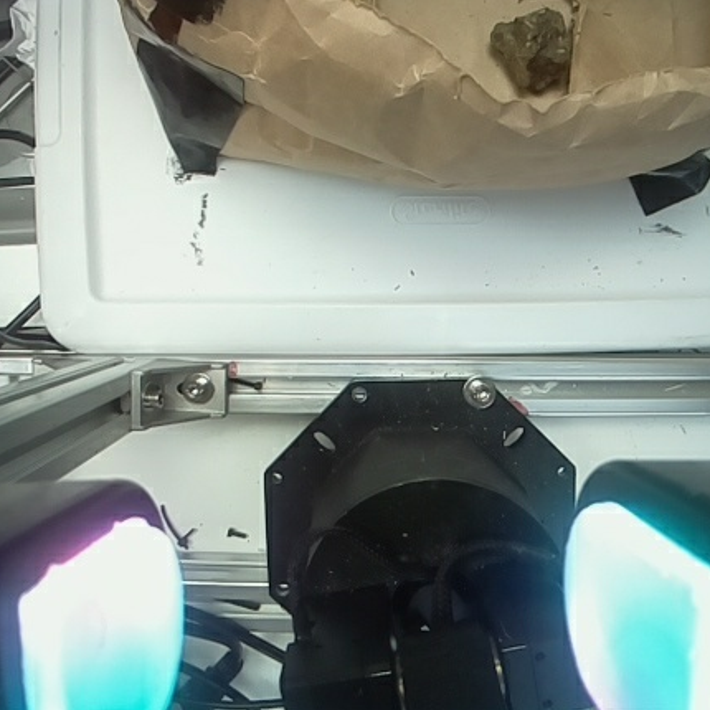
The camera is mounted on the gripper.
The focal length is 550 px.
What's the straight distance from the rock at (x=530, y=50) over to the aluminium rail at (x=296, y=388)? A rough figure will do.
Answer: roughly 20 cm
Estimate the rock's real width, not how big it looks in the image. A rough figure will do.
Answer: roughly 3 cm
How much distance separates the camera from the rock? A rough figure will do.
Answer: roughly 26 cm
